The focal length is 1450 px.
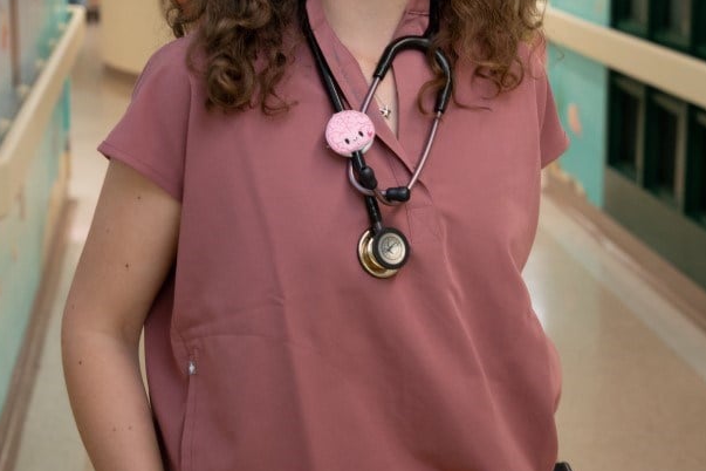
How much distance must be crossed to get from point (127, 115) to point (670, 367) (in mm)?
3617

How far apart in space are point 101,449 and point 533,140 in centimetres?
62

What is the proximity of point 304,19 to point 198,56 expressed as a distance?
0.47 feet

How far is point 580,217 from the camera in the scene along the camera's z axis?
706 cm

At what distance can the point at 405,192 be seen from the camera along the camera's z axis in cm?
156

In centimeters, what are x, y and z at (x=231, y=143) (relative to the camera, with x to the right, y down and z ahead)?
(-13, -10, 156)

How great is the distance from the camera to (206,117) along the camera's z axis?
62.1 inches

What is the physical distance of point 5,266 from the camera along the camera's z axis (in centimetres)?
427

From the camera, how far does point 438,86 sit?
5.42 feet

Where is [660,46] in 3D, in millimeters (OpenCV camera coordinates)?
(1262, -775, 5914)

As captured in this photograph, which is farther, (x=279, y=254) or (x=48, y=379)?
(x=48, y=379)

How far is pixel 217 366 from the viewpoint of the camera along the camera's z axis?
5.14ft

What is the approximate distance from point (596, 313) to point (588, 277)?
511 millimetres

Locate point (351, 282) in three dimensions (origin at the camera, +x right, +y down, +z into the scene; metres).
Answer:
(0.00, 0.05, 1.55)

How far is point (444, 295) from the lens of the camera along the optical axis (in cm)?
159

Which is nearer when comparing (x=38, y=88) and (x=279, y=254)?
(x=279, y=254)

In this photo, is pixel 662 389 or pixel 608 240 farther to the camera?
pixel 608 240

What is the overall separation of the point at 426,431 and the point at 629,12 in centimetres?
519

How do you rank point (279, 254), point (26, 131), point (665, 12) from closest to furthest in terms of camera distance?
point (279, 254) < point (26, 131) < point (665, 12)

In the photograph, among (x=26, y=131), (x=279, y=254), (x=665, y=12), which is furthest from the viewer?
(x=665, y=12)

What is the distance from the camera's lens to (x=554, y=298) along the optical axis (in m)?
5.71

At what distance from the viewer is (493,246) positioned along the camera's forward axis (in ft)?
5.35

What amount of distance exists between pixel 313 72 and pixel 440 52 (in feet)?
0.53
